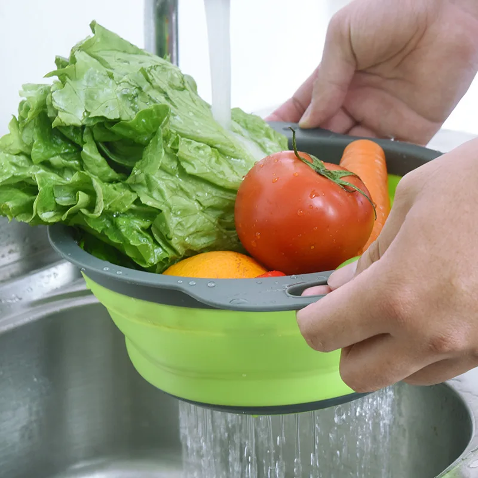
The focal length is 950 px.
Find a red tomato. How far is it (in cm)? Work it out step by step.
Pixel: (300, 215)
Edge pixels: (237, 198), (368, 235)
Size in the image = sqrt((368 - 237)^2 + (235 - 198)^2) = 136 px
Actual size: about 8.1 cm
Depth = focal length * actual size / size in the image = 950 * 8.1 / 136 = 56.6 cm
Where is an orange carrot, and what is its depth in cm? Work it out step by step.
Pixel: (371, 177)
Edge pixels: (360, 139), (376, 238)
Size in the image = sqrt((376 - 360)^2 + (238 - 139)^2) = 100 px
Actual size: about 7.0 cm
Depth = focal length * actual size / size in the image = 950 * 7.0 / 100 = 66.5 cm
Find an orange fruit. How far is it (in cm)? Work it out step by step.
Pixel: (217, 266)
Edge pixels: (163, 273), (266, 269)
Size in the image = sqrt((266 - 163)^2 + (273 - 269)^2) = 103 px
Actual size: about 6.2 cm
Depth = focal length * actual size / size in the image = 950 * 6.2 / 103 = 57.2 cm
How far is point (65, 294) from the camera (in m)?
0.769
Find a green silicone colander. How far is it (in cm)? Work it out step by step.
Pixel: (227, 317)
Edge pixels: (132, 359), (440, 153)
Size in the image = sqrt((440 - 132)^2 + (359 - 153)^2) = 371 px
Actual size: about 21.2 cm
Depth = focal length * actual size / size in the image = 950 * 21.2 / 371 = 54.3 cm
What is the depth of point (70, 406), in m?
0.786
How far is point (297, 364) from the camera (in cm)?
54.7
